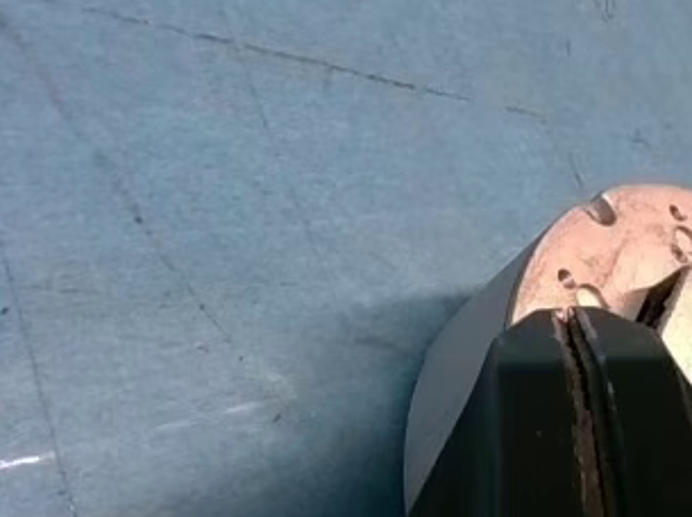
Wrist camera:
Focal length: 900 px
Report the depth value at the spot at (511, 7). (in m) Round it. 0.21m
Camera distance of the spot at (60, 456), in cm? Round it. 11cm
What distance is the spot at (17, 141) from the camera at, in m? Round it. 0.13m
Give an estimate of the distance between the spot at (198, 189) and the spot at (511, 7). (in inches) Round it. 4in
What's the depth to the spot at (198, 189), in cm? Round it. 14cm
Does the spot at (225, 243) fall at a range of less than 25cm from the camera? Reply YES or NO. YES
